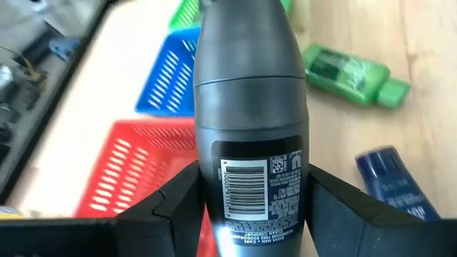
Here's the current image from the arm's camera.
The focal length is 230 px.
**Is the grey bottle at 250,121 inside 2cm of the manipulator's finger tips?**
no

